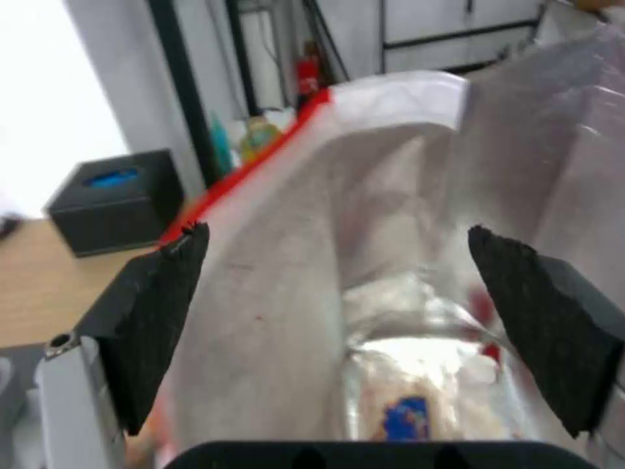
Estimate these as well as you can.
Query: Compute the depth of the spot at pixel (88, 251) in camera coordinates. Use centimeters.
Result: about 62.8 centimeters
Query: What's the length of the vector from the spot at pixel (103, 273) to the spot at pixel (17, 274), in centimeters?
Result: about 19.8 centimeters
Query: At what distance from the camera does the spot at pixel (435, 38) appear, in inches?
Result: about 103.4 inches
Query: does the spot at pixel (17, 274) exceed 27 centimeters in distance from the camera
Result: yes
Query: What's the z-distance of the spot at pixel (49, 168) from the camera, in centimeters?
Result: about 68.6 centimeters
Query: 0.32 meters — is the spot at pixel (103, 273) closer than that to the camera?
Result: no
